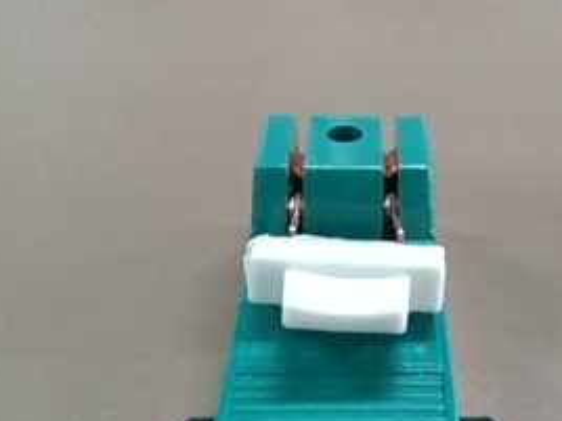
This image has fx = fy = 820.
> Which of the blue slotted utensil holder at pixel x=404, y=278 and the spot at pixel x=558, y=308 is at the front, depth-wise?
I can't spot any blue slotted utensil holder.
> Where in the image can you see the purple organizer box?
I can't tell, because I don't see any purple organizer box.
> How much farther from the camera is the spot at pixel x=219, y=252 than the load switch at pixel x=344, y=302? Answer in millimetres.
about 85 mm
